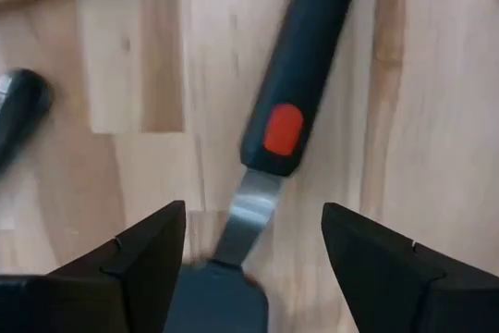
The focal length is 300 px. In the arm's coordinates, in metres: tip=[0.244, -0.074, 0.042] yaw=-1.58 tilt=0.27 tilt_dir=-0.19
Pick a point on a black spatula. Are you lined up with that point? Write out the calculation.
Black spatula: at (274, 103)
Spot straight below the gripper: (242, 196)
Error right in the image ~ 0.014 m
Error up in the image ~ 0.047 m
Image right, in the arm's axes = (cos(yaw), sin(yaw)) = (cos(-1.58), sin(-1.58)) = (-0.009, -1.000)
Image up, in the arm's axes = (-sin(yaw), cos(yaw)) = (1.000, -0.009)
Move = error right * image right + error up * image up = 0.014 * (-0.009, -1.000) + 0.047 * (1.000, -0.009) = (0.047, -0.014) m
New position = tip + move = (0.244, -0.074) + (0.047, -0.014) = (0.291, -0.088) m
Length of the move = sqrt(0.047**2 + (-0.014)**2) = 0.049 m
Lined up (within 0.02 m)? 0.049 >= 0.02, so no
